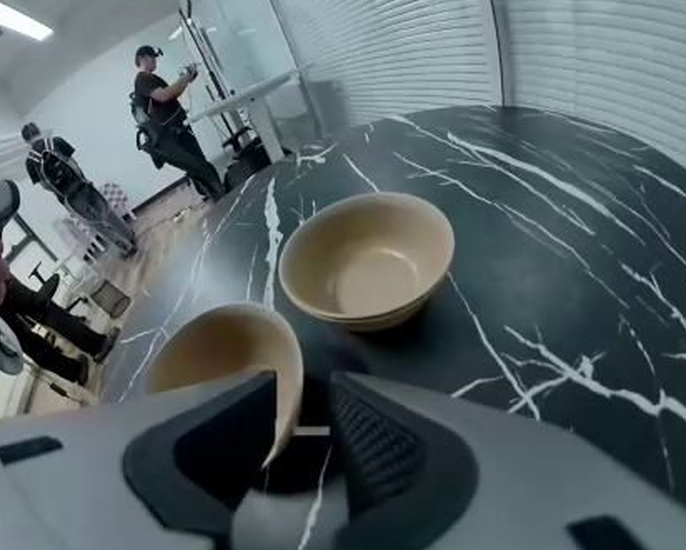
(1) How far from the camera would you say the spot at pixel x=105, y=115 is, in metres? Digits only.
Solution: 2.28
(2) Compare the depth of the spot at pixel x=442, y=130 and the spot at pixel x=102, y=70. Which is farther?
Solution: spot at pixel x=102, y=70
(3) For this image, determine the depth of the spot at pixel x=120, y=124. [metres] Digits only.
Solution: 2.48
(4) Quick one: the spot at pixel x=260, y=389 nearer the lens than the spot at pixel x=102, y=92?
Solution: Yes.
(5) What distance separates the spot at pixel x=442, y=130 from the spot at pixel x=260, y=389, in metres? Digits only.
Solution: 0.47
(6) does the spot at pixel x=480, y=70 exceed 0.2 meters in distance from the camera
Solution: Yes.
